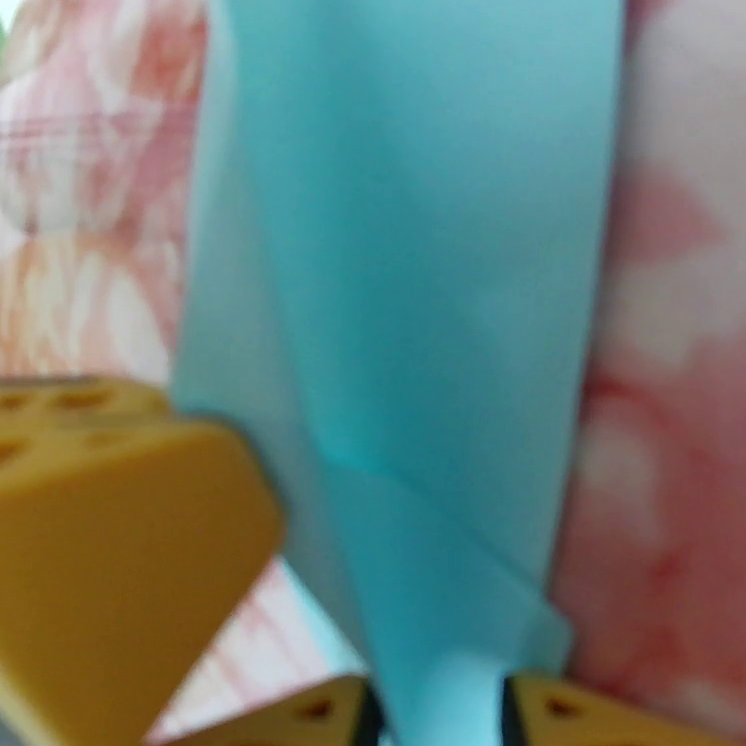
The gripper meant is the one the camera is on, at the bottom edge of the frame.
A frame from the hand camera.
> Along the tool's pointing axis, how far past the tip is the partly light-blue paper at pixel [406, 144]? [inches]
1.1
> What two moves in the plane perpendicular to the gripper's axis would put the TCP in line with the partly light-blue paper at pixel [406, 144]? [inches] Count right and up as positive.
-0.3, 3.0
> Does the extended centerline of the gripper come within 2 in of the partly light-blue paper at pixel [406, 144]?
no
